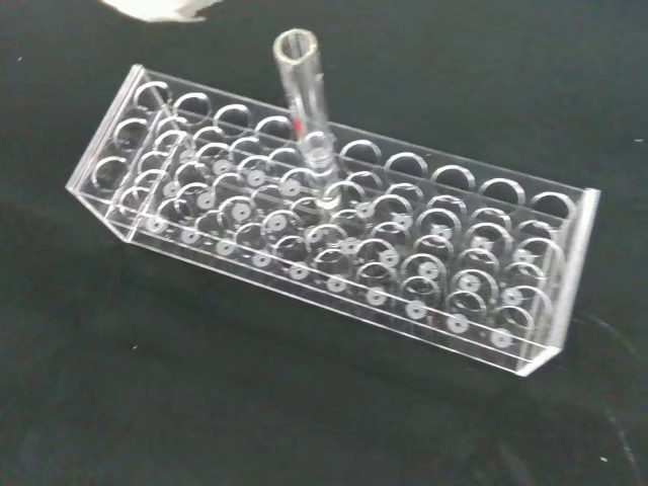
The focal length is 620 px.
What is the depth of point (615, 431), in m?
0.320
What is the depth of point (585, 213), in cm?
28.9
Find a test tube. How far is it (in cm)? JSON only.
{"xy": [303, 111], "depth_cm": 27.0}
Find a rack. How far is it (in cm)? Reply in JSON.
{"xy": [335, 244], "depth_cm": 36.7}
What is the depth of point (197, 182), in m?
0.387
